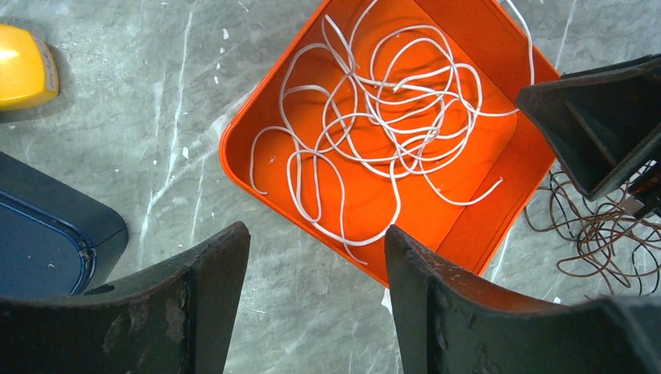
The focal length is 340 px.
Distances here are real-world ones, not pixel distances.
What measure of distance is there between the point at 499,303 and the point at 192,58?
0.732ft

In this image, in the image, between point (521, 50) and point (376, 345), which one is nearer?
point (521, 50)

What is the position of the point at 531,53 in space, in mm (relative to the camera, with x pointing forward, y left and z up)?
(220, -133, 90)

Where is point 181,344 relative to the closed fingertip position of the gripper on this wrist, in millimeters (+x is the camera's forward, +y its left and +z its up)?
(-68, 30, -20)

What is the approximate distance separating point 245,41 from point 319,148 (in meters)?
0.087

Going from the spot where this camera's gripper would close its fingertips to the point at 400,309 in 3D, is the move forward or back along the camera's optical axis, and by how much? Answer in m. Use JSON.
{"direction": "back", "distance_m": 0.034}

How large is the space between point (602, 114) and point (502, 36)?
0.290ft

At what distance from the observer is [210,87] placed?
0.222 m

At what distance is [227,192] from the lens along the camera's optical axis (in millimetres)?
231

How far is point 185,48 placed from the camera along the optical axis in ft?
0.707

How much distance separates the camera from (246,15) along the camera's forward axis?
22.3 centimetres

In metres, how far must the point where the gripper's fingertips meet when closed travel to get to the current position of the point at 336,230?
0.104

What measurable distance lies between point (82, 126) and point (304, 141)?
13.9 centimetres

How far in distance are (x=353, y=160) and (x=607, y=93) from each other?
0.148 m

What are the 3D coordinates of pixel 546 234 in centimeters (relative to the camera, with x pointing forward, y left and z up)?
(30.9, -20.1, -4.2)

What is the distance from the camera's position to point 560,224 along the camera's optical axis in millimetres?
307

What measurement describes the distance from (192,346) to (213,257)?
0.085ft

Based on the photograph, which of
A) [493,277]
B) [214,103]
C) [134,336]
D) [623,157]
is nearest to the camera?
[134,336]

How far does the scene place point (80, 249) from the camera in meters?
0.159

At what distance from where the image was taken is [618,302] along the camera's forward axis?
0.034 metres

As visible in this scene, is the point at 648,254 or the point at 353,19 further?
the point at 648,254

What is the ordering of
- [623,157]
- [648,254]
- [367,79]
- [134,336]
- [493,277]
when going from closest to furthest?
[134,336], [623,157], [367,79], [493,277], [648,254]

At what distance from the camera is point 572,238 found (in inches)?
12.44

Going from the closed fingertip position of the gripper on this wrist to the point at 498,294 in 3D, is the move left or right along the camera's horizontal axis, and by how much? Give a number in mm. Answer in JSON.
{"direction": "right", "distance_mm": 42}

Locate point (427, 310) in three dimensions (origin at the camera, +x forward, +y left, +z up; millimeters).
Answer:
(84, -25, -31)

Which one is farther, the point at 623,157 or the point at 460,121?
the point at 460,121

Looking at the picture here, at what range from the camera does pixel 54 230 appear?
15.6cm
